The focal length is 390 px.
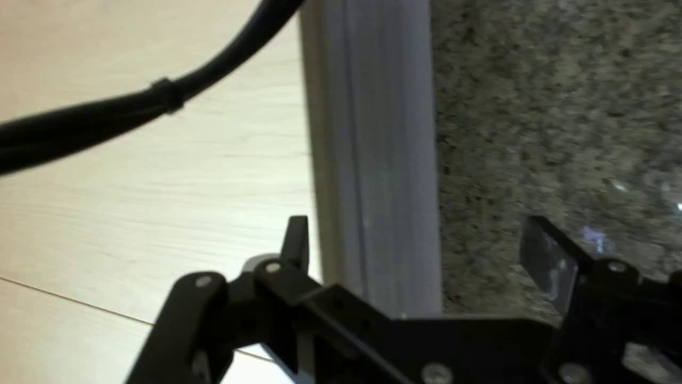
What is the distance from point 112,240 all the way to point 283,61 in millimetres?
277

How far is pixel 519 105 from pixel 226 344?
17.75 inches

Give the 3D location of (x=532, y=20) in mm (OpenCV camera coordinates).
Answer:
(214, -196, 443)

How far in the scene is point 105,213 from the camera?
404 millimetres

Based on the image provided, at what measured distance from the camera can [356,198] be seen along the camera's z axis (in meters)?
0.41

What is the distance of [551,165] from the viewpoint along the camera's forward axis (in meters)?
0.46

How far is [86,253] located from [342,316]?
44.9 cm

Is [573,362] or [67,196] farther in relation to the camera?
[67,196]

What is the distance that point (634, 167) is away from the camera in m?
0.42

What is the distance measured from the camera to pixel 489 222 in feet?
1.64

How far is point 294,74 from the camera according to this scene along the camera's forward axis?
27.1cm

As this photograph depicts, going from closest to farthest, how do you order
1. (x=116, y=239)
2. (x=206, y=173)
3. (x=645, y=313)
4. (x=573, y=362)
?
(x=573, y=362), (x=645, y=313), (x=206, y=173), (x=116, y=239)

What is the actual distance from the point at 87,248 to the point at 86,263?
0.74 inches

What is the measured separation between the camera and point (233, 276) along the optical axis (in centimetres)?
33.0

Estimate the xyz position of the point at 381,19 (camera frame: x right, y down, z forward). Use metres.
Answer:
(0.043, -0.199, 0.450)

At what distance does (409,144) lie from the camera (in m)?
0.51

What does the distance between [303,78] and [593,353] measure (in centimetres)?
23.5

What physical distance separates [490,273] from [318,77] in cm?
36.2

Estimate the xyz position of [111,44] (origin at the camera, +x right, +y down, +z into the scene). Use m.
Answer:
(-0.219, -0.139, 0.368)

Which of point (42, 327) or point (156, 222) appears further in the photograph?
point (42, 327)

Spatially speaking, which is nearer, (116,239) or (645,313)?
(645,313)

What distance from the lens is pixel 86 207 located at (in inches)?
16.48

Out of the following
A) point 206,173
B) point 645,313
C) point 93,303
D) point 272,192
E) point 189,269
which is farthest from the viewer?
point 93,303
